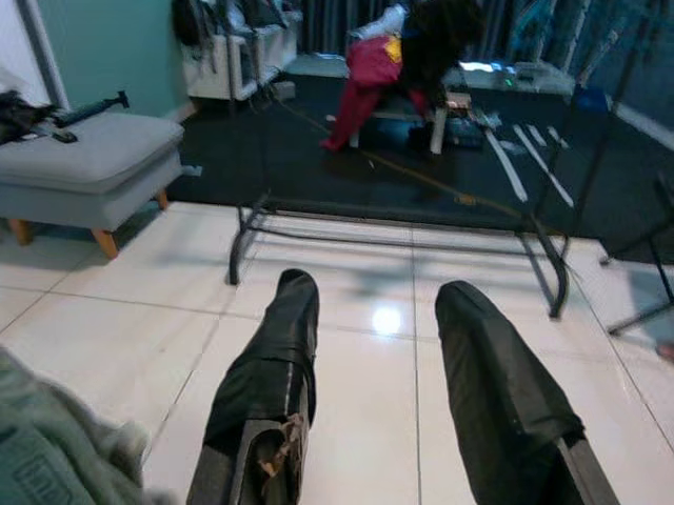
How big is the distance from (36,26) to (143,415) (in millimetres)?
1389

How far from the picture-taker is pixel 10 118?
4.165 feet

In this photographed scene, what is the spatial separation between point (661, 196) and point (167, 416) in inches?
53.73

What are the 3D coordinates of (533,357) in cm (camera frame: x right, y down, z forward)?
(3.5, 1.9, 7.6)

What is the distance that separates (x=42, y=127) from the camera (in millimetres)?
1342

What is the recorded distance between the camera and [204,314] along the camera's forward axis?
1.196 m

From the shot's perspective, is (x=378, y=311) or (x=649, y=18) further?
(x=378, y=311)

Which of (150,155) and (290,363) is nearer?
(290,363)

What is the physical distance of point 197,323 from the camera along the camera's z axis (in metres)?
1.163

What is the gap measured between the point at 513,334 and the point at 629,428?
3.584ft

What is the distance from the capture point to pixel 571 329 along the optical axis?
1.171 meters

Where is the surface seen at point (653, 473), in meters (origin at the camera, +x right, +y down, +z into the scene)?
(0.621, 0.443, 0.837)

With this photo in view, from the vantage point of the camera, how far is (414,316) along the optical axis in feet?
3.973

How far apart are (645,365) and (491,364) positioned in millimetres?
1279

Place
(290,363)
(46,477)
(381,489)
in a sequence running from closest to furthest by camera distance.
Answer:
(290,363), (46,477), (381,489)

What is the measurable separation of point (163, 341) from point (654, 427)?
116.8 cm

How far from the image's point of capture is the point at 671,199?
1.091 m

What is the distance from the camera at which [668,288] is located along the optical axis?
110.0cm

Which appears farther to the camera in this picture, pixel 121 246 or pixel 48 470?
pixel 121 246

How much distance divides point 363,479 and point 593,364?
66.5 cm

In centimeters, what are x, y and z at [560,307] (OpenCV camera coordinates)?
(62.0, 16.3, 117.5)

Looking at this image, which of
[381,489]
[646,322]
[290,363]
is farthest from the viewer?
[646,322]

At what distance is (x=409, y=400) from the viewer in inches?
37.96
